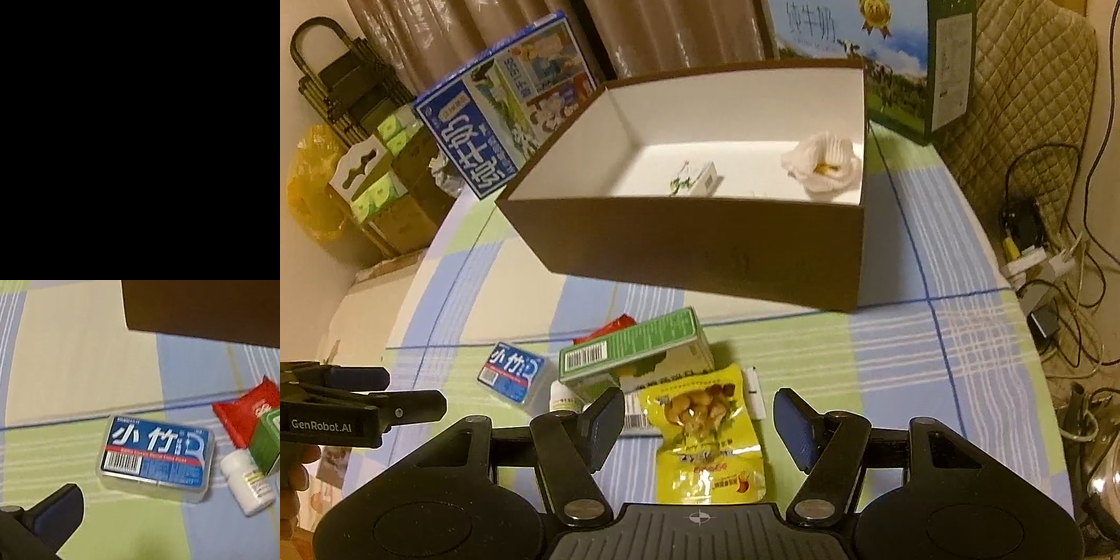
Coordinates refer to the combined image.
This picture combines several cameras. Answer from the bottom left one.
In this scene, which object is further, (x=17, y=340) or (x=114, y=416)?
(x=17, y=340)

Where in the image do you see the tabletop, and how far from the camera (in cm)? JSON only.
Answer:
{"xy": [63, 343], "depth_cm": 36.0}

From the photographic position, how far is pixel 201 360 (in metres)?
0.342

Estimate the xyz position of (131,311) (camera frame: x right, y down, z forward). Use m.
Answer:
(-0.009, -0.100, 0.336)

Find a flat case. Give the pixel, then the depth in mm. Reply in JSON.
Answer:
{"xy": [158, 459], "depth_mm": 271}

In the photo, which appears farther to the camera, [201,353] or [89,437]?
[201,353]

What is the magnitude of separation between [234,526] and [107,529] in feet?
0.319

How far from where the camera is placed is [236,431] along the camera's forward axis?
30.4cm

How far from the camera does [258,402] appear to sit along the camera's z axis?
29.8 cm

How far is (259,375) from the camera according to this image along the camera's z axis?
0.332 meters

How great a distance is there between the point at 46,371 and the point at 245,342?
19.4cm

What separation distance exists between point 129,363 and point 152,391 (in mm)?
37

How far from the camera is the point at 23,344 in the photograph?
1.187 feet

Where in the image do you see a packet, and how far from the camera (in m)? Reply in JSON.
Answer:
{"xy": [247, 412], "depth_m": 0.299}

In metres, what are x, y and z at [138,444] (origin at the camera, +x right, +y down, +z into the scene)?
(-0.001, 0.019, 0.278)

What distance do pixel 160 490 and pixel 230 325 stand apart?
0.541 feet

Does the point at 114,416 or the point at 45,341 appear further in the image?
the point at 45,341

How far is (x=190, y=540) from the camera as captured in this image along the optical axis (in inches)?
10.63

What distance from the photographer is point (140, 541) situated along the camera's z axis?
10.72 inches

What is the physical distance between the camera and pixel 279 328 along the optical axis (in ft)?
1.038
